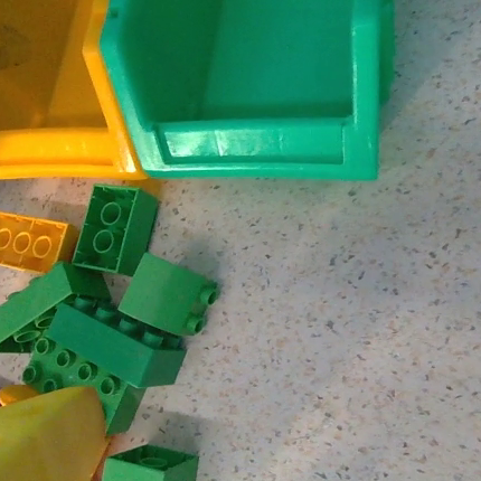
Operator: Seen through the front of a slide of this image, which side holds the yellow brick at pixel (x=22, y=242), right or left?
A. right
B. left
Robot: B.
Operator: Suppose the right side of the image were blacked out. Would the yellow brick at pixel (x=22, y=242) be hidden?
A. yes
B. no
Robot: B.
